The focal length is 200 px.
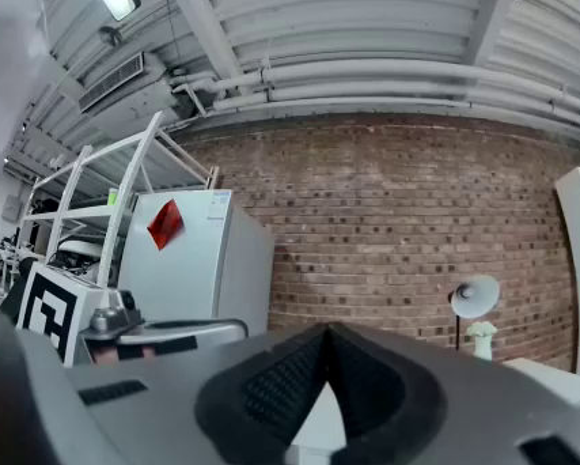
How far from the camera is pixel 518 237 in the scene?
2.694 ft

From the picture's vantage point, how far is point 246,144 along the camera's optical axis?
159.6cm

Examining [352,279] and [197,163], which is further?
[197,163]

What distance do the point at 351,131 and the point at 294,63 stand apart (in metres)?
0.778

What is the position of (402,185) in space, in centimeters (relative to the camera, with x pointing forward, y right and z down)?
(115.0, 71.1, -29.7)

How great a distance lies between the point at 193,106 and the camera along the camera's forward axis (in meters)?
1.743

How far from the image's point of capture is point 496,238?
2.879 ft

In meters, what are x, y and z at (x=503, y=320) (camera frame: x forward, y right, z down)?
(0.754, 1.197, 0.550)

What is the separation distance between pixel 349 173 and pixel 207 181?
3.352ft

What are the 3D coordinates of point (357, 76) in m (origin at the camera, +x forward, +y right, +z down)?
(1.162, 0.440, -1.104)

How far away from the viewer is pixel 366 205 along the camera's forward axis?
118.5cm

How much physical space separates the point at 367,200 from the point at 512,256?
1024 mm

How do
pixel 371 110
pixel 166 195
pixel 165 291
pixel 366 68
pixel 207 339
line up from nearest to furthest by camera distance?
pixel 207 339
pixel 165 291
pixel 166 195
pixel 366 68
pixel 371 110

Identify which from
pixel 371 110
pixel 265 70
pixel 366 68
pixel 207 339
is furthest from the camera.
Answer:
pixel 371 110

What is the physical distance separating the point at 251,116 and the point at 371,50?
1137mm

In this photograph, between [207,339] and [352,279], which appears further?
[352,279]

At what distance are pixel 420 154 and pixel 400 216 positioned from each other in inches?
20.23

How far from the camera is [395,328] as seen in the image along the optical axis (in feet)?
3.150

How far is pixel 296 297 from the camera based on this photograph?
1.162m

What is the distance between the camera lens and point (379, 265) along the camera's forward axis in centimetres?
107.1

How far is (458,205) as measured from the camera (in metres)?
1.006

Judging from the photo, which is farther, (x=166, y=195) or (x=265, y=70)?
(x=265, y=70)

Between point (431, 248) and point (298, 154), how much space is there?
1.095 meters
